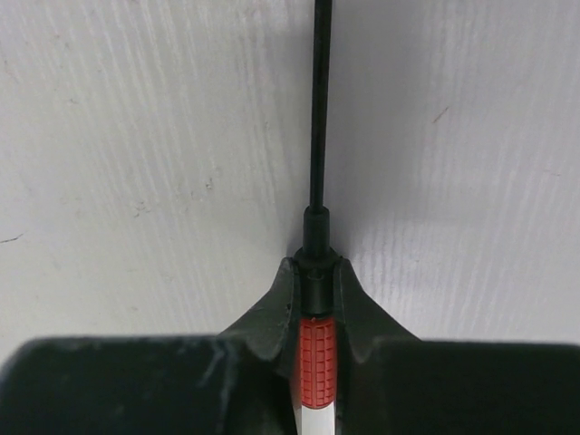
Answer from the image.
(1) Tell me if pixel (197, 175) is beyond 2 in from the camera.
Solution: Yes.
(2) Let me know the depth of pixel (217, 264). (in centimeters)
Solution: 16 cm.
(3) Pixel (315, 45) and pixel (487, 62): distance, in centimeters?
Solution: 5 cm.
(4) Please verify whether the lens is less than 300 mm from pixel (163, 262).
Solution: Yes.
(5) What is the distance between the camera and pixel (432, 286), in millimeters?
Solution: 149 mm.
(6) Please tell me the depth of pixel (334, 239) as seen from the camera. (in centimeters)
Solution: 14 cm.
